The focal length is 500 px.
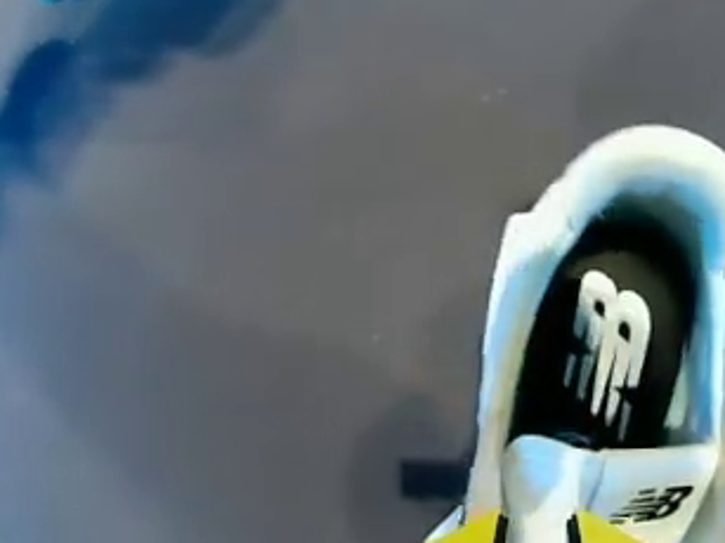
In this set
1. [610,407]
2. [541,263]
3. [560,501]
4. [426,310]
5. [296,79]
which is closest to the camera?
[560,501]

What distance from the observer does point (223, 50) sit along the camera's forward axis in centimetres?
28.6

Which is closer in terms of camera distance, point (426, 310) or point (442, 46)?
point (426, 310)

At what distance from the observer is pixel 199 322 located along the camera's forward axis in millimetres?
258

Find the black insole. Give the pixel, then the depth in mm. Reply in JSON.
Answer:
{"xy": [610, 338], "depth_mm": 160}

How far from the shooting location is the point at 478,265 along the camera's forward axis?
8.62 inches

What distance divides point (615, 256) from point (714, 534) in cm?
10.4

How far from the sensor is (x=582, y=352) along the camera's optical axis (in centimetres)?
16.5

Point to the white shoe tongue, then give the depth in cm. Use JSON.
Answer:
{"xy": [558, 475], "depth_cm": 10.5}

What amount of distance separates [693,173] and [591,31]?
0.172 m

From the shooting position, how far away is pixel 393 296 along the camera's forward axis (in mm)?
228

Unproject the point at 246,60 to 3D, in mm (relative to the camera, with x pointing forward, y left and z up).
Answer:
(278, 78, 125)

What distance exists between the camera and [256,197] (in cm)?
25.8

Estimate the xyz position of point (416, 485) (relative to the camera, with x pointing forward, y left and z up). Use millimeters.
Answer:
(212, -21, -97)

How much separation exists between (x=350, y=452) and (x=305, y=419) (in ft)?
0.088

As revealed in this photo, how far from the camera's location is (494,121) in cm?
22.8

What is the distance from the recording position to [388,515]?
0.703ft

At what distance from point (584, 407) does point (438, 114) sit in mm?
154

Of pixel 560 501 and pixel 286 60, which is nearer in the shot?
pixel 560 501
